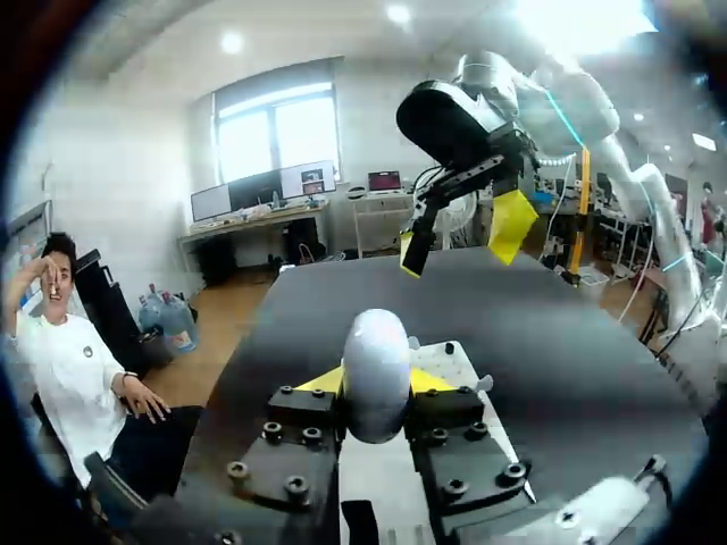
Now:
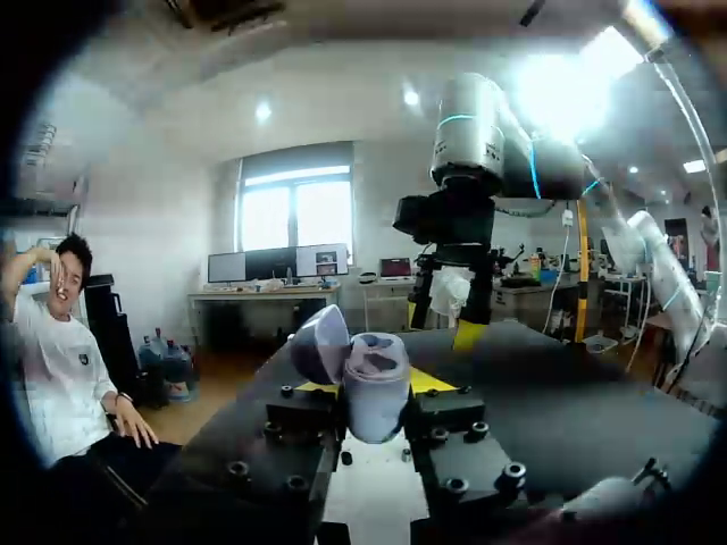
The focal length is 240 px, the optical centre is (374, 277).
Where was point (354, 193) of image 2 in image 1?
[338, 109]
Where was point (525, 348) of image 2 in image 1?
[525, 279]
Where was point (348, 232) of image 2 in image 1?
[333, 148]
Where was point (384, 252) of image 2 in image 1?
[372, 165]
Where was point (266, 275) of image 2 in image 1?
[251, 202]
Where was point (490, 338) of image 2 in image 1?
[488, 264]
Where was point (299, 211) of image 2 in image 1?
[280, 133]
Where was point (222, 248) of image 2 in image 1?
[203, 183]
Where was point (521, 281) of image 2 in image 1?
hidden
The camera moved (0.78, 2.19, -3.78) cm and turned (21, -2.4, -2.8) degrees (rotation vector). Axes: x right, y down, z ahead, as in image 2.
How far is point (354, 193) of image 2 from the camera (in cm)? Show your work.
Match in image 1: (338, 109)
Lens distortion: too large to triangulate
Depth by eye ≈ 280.7 cm
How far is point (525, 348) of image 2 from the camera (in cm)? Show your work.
Match in image 1: (525, 279)
Lens distortion: too large to triangulate
Depth by eye ≈ 44.3 cm
